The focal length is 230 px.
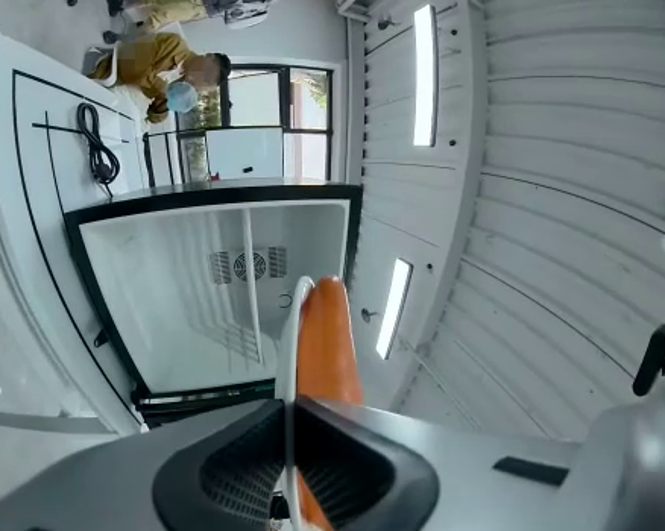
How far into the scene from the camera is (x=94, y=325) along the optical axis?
25.6cm

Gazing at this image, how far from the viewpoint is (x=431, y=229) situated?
2.268 metres

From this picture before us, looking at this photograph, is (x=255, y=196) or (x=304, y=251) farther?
(x=304, y=251)

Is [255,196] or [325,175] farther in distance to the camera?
[325,175]

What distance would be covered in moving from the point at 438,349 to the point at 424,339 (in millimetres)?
200

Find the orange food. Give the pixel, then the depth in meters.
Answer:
[328,343], 0.135 meters

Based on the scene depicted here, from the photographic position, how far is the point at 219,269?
1.721 feet

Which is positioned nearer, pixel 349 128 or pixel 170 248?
pixel 170 248

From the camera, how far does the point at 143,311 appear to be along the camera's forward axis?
0.376m

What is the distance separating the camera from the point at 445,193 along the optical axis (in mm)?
2053

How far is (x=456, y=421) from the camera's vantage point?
1972 millimetres

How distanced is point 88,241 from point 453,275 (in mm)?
2313

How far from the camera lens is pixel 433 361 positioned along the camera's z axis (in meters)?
2.331

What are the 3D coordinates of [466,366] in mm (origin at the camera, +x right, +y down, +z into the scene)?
(1283, 898, 1941)

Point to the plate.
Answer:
[286, 334]

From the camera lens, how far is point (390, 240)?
290.9 cm

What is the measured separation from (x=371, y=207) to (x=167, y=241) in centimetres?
300.9

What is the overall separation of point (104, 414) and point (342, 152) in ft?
11.816

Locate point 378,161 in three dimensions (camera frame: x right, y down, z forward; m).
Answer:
(0.620, -1.335, 2.902)
